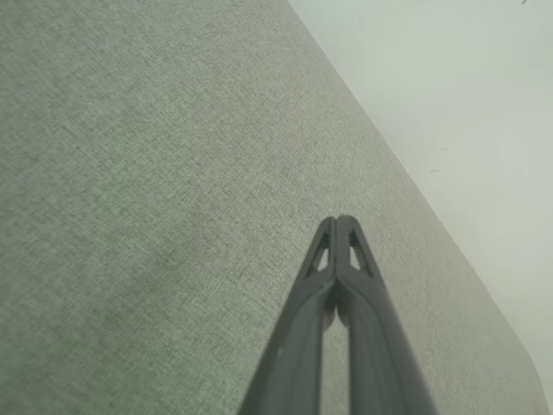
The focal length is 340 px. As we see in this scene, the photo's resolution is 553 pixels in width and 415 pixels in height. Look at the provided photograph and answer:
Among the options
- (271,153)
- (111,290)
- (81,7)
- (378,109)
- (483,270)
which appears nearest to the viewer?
(111,290)

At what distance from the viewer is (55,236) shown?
135 millimetres

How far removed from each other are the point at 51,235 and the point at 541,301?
3.103 ft

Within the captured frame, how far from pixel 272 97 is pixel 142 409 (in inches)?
8.51

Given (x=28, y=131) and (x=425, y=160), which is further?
(x=425, y=160)

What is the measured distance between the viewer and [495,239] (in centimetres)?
66.1

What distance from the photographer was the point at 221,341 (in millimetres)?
159

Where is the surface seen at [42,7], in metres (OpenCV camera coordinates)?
(-0.105, -0.090, 0.167)

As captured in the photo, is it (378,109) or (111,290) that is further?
(378,109)

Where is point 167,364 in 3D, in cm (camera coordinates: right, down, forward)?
(-4.4, 6.4, 14.3)

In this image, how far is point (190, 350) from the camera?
0.150 m

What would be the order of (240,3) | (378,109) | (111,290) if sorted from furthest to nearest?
(378,109) > (240,3) > (111,290)

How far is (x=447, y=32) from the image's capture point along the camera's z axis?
1.641ft

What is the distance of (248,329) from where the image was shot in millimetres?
170

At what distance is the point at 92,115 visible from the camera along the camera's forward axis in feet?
0.531

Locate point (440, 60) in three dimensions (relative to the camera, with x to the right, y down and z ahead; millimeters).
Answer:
(270, -243, 524)

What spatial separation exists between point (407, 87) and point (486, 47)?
5.33 inches

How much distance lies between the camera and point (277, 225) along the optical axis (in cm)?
20.8

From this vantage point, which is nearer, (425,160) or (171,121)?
(171,121)

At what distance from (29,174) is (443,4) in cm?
57.2

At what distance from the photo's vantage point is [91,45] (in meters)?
0.176

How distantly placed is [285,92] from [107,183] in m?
0.178
